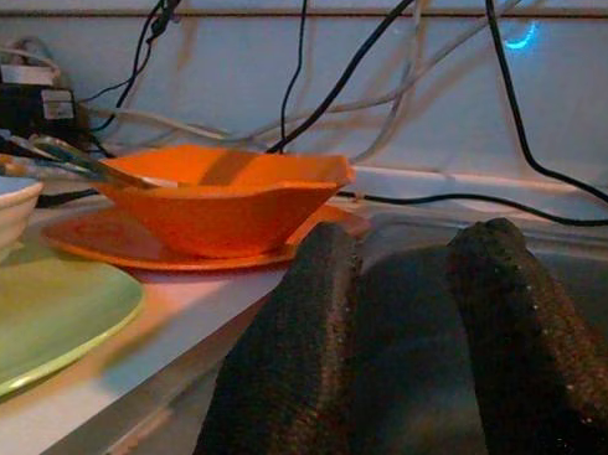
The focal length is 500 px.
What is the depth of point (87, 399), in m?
0.182
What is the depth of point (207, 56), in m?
0.565
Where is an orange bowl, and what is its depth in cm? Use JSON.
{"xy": [240, 203], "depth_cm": 28.5}
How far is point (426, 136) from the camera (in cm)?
52.2
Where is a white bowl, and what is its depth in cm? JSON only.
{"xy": [8, 198], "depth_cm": 19.7}
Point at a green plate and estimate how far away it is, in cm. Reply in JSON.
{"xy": [49, 304], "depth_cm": 23.7}
